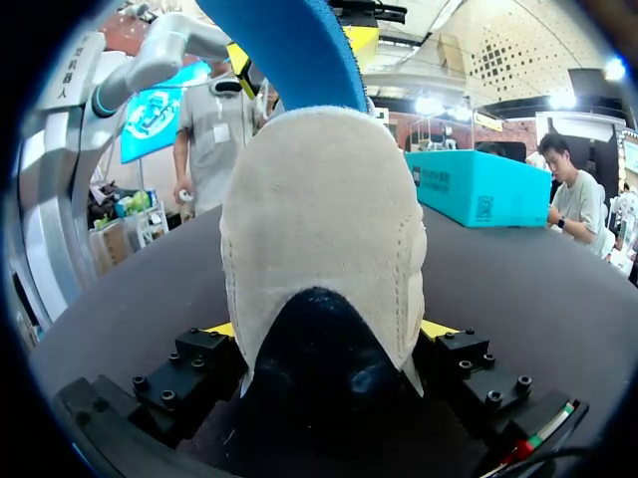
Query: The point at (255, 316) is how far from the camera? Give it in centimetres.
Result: 6.1 cm
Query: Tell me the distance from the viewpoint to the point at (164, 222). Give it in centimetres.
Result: 160.7 cm
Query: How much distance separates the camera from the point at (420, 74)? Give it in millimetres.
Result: 4155 mm
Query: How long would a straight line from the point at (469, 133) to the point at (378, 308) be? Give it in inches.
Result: 254.3 in
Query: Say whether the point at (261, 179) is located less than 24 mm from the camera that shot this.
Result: no
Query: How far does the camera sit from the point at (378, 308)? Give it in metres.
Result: 0.061 m
